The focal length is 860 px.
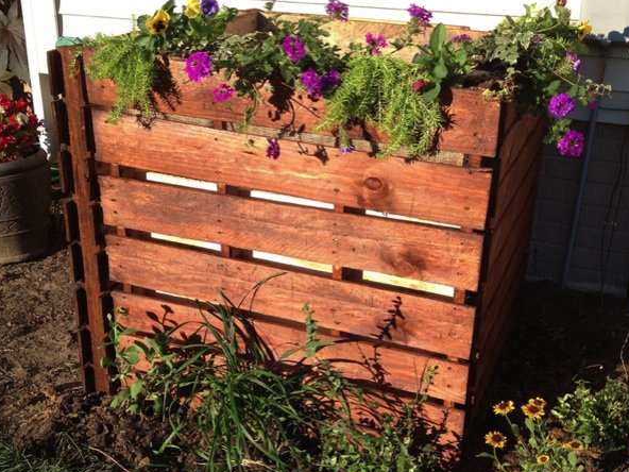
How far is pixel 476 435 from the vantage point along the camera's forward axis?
3559 mm

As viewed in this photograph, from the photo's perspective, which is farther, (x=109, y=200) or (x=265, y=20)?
(x=265, y=20)

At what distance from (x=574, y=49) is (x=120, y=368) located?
2.28 m

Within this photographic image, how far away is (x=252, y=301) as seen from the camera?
11.1 feet

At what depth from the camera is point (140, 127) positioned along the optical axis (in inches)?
129

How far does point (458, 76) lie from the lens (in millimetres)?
2773

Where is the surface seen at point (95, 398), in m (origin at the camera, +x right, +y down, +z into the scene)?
(-0.99, 0.73, 3.87)

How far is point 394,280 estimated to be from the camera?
3.18 metres

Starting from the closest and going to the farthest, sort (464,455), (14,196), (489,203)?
1. (489,203)
2. (464,455)
3. (14,196)

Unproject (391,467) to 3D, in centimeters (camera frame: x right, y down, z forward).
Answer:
(28, 84, 315)

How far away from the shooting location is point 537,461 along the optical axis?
3065 millimetres

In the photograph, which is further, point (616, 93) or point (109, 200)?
point (616, 93)

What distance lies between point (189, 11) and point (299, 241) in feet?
3.00

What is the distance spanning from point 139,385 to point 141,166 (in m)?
0.88

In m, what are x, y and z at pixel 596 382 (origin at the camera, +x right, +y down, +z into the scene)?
(1.28, 0.66, 3.94)

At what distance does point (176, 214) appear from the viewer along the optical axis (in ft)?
11.1

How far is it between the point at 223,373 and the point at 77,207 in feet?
3.01

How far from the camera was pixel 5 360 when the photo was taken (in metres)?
4.34

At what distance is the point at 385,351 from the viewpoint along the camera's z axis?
3.23 meters

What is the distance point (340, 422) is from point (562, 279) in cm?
205

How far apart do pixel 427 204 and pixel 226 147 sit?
0.77 meters

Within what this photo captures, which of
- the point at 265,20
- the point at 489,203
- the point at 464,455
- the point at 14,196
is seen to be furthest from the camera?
the point at 14,196

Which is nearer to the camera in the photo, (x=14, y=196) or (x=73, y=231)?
(x=73, y=231)
